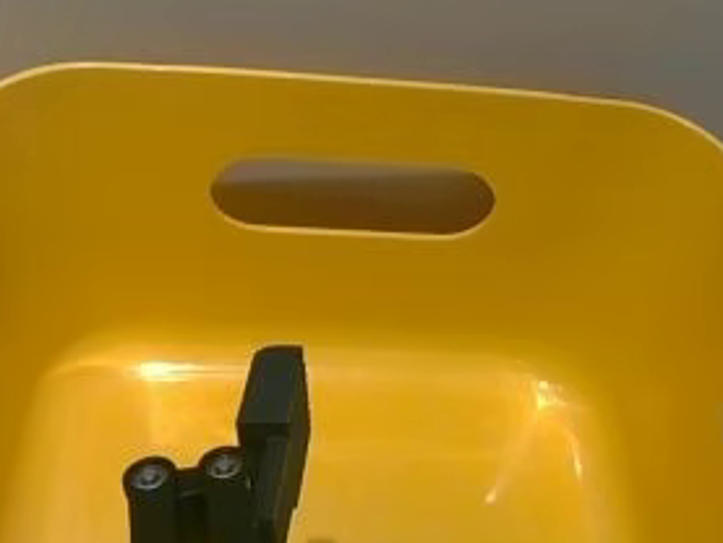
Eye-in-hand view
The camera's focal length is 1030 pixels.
**What is the true 3D distance from pixel column 580, row 405 to pixel column 531, row 249, in inches? Tell me briefly.**
Estimated: 2.5 inches.

**which one is more distant pixel column 168, row 484 or pixel column 580, row 405
Tell me briefly.**
Pixel column 580, row 405 is deeper.

**Depth reading at pixel column 324, row 246, in inches? Tell me briefly.**
12.3 inches or so.

**pixel column 199, row 197 further than 30 inches from cam**
No.

**What is the true 3D distance from pixel column 199, row 197 to pixel column 168, row 484, in inches? Tell me briefly.**
Looks like 6.0 inches.

**Which lies at a shorter distance from the camera: pixel column 544, row 465 or pixel column 426, row 74? Tell me briefly.**
The closer one is pixel column 426, row 74.

**Camera distance of pixel column 531, row 249, in inches? Tell me briefly.**
Roughly 12.3 inches.

**How far is pixel column 544, row 465 to pixel column 426, row 74, in inches? Tell me briefly.**
About 5.4 inches.

